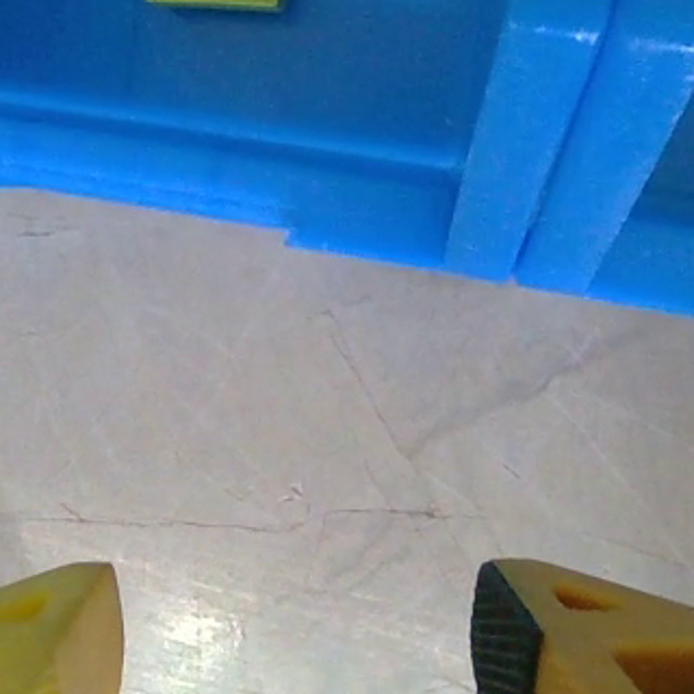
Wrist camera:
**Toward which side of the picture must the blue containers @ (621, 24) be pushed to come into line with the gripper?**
left

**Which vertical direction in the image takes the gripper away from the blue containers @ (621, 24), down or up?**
down

